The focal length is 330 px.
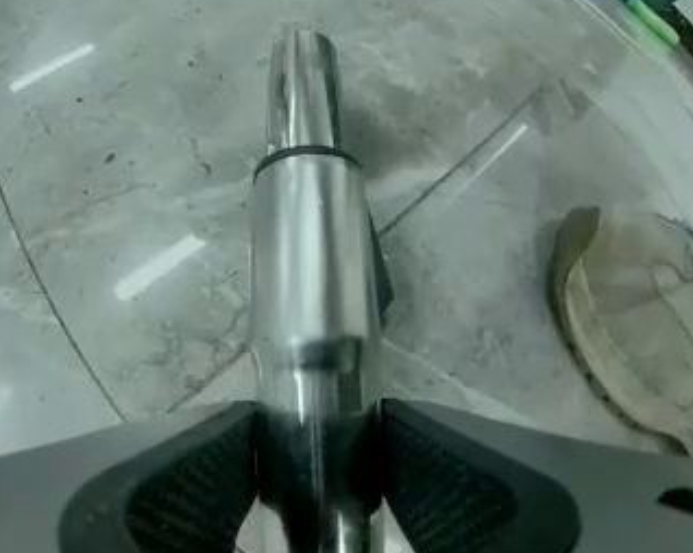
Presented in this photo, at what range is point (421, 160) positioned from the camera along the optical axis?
168 mm

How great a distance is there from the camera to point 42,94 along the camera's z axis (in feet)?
0.388

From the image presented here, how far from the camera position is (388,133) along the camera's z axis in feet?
0.549

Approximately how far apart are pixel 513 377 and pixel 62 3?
0.359 meters

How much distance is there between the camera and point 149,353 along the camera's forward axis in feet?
0.354

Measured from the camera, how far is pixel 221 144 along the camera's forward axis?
0.139 meters

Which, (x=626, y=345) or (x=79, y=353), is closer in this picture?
(x=79, y=353)

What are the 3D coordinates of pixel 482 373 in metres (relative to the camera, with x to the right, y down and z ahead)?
(0.061, 0.044, 0.142)

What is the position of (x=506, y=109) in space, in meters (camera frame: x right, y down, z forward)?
(0.116, -0.116, 0.206)

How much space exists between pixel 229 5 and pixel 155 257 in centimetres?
18.0

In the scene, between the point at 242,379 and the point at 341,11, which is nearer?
the point at 242,379

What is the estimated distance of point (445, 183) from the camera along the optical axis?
0.167 m

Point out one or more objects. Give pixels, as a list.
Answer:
- sneaker (672, 334)
- metal wand (301, 236)

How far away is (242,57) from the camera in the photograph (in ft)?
0.518

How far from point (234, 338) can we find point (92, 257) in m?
0.066

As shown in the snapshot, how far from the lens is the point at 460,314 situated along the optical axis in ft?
0.482

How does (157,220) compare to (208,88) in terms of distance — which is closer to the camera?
(157,220)

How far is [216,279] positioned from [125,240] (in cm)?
4.2
